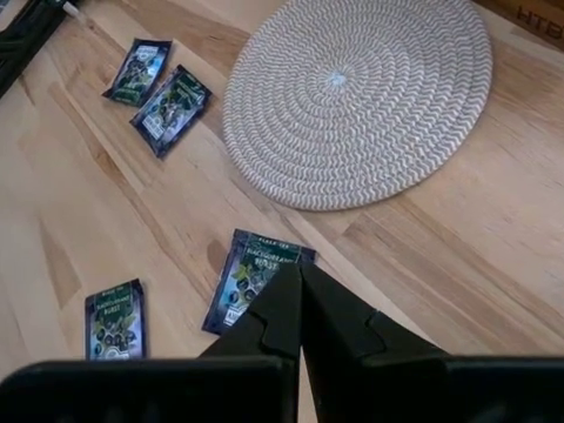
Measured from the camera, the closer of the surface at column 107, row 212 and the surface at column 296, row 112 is the surface at column 296, row 112.
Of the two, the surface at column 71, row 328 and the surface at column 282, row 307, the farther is the surface at column 71, row 328.
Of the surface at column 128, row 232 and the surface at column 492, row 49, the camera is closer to the surface at column 492, row 49.
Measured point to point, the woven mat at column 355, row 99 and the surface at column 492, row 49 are nine centimetres apart.
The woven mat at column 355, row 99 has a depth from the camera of twenty-seven centimetres.
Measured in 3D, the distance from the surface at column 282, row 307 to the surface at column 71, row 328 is thirty-two centimetres.
